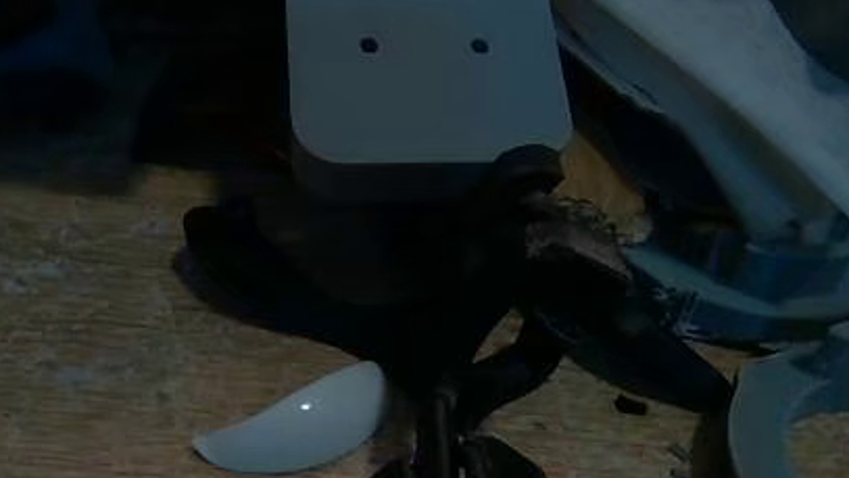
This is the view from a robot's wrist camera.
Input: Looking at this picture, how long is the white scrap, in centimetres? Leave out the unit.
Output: 3
